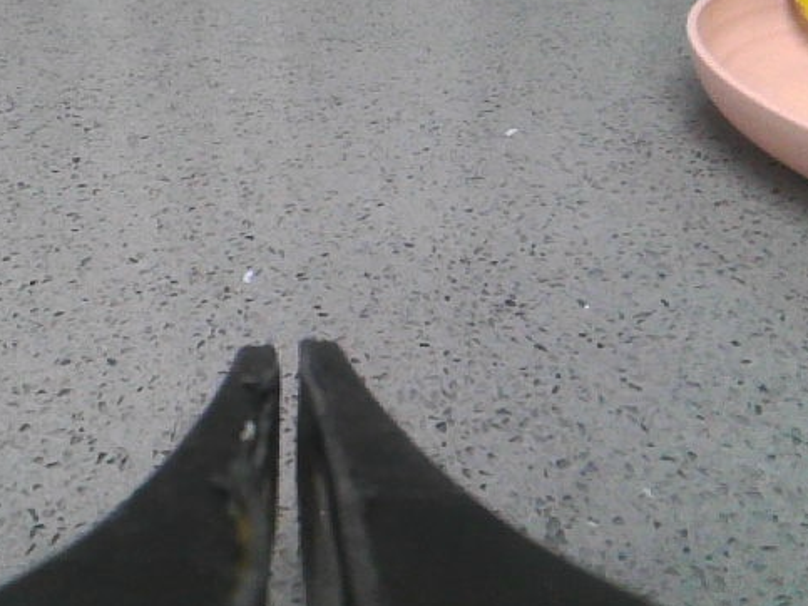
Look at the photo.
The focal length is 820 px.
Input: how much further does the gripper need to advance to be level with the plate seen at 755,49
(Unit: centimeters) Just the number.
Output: 22.3
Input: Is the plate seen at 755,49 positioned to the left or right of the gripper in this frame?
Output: right
